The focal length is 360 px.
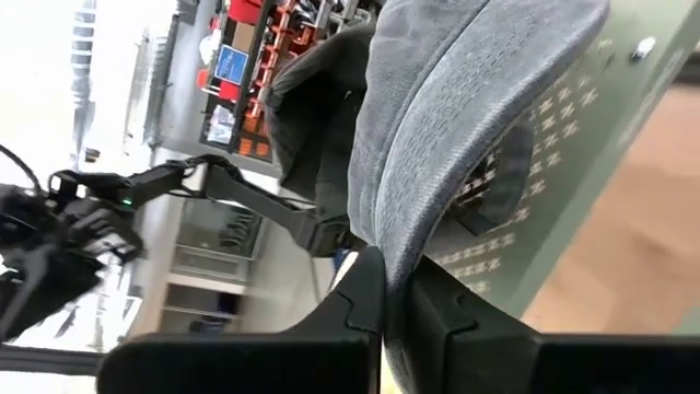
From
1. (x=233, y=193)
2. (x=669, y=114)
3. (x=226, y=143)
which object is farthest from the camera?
(x=226, y=143)

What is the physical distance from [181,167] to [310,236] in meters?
0.273

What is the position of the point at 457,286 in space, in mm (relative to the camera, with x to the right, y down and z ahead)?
(23, 19, 76)

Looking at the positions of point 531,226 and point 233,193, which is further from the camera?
point 233,193

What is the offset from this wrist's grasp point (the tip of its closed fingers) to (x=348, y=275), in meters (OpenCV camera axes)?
(-0.011, -0.001, -0.028)

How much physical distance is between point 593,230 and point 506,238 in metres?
0.169

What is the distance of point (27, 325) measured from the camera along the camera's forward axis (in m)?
0.294

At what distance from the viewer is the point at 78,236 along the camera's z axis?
0.335 m

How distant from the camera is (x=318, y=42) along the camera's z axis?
1991mm

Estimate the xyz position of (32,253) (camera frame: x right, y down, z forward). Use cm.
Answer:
(-30.0, 5.1, 32.9)

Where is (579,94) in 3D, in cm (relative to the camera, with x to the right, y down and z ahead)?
(11.0, -5.1, 16.9)

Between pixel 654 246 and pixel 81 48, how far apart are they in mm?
4409

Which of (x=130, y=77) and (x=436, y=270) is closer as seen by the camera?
(x=436, y=270)

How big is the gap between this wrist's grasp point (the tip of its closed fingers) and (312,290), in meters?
3.789

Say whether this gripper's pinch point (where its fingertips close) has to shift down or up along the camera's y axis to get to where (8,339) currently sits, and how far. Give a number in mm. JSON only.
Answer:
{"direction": "down", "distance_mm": 95}

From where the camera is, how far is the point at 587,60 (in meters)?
0.169

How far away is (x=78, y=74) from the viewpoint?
3.411m

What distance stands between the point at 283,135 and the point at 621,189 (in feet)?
0.931

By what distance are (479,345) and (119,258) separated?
39.2 centimetres

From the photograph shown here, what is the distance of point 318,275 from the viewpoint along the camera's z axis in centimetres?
364.4

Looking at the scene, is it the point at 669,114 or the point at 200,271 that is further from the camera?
the point at 200,271

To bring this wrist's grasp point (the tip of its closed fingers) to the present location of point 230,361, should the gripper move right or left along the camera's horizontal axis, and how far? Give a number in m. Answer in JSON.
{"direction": "left", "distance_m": 0.023}

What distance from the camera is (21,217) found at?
32.8 cm

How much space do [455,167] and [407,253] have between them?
0.075 ft

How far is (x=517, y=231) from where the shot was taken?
0.184m

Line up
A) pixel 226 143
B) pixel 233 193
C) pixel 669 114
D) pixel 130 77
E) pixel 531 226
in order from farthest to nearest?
pixel 130 77, pixel 226 143, pixel 233 193, pixel 669 114, pixel 531 226

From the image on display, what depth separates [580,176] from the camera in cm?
15.8
